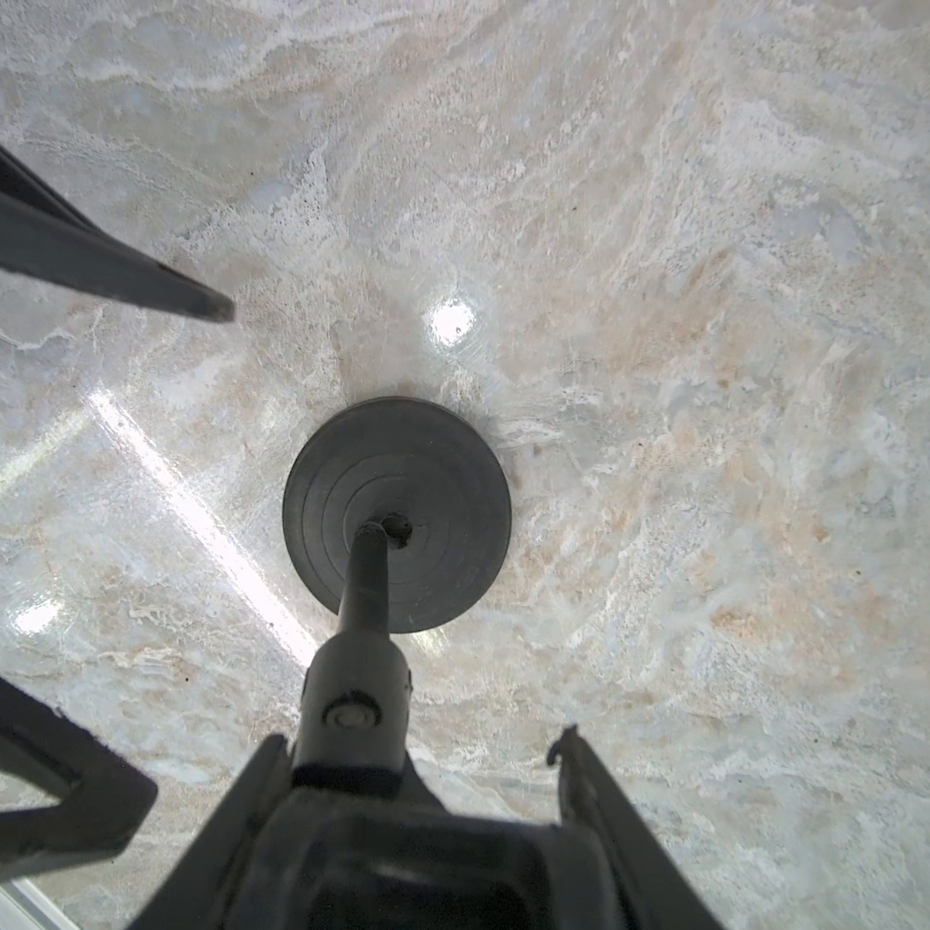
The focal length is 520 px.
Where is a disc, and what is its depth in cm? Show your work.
Pixel: (399, 466)
Endpoints: (289, 474), (506, 550)
Span in pixels = √((506 - 289)² + (550 - 474)²) = 230 px
Actual span ≈ 11.3 cm
Distance = focal length × actual span / span in pixels = 520 × 11.3 / 230 = 25.5 cm
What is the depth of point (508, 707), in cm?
29.4
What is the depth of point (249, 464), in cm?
26.3
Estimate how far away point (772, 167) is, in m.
0.235
